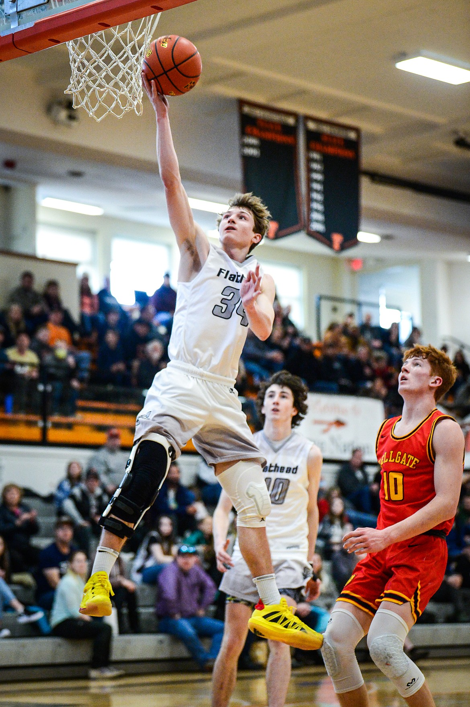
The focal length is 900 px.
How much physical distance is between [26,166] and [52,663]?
8.92 metres

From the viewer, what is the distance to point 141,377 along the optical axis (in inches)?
526

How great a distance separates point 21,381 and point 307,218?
458 centimetres

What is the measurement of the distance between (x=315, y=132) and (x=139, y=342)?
4.22 metres

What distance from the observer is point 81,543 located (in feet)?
32.9

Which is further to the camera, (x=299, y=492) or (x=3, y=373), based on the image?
(x=3, y=373)

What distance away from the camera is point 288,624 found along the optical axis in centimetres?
450

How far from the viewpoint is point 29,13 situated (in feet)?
17.0

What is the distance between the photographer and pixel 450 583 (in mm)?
12430

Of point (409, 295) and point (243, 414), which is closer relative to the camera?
point (243, 414)

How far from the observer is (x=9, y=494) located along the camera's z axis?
34.1 ft

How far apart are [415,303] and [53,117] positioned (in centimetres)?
1468

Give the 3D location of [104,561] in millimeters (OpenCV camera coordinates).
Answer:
(-622, 990, 4289)

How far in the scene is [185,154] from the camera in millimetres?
13672

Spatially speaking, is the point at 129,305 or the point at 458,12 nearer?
the point at 458,12

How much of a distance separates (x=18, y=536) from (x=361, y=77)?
25.5 feet

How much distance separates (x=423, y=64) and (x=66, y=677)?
9.00m

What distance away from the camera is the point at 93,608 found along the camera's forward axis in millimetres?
4141

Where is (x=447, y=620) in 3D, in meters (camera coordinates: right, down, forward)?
(2.97, 3.72, 12.54)

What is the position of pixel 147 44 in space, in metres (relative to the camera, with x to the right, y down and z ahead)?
(-0.54, -1.90, 5.55)

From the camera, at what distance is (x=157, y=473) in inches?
173

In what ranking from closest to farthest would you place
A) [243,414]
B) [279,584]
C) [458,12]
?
1. [243,414]
2. [279,584]
3. [458,12]

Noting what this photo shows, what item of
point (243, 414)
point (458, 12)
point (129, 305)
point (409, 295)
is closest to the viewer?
point (243, 414)
